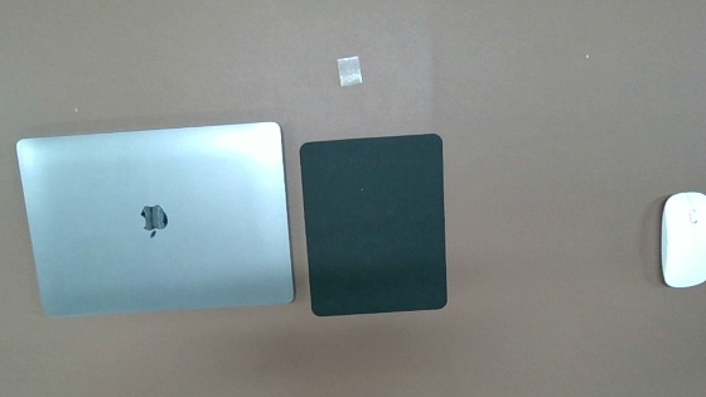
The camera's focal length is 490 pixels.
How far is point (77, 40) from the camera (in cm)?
54.1
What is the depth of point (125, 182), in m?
0.559
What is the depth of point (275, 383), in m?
0.611
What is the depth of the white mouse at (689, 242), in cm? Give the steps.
Physical size ≈ 11.1 cm
Edges: (689, 192), (689, 285)
Size in pixels = 285 - 192 = 93 px
Depth = focal length × physical size / size in pixels = 490 × 11.1 / 93 = 58.5 cm
